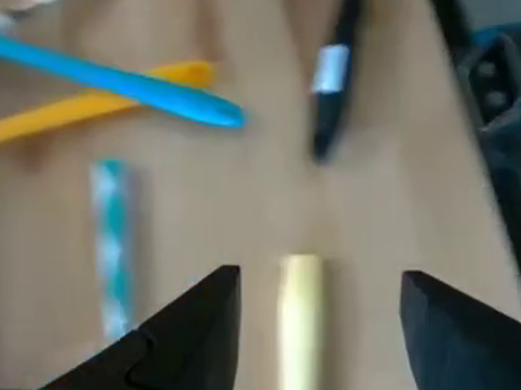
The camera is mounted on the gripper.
How far forward along the gripper's axis does the pale cream knife handle seen at x=303, y=301 sit relative to the gripper's fingertips in cm? Roughly is fine. Number only.
13
Robot, how far up or down in your own frame do you need to shift to line up with the pale cream knife handle seen at x=303, y=301 in cm? Roughly is fine.
down by 8
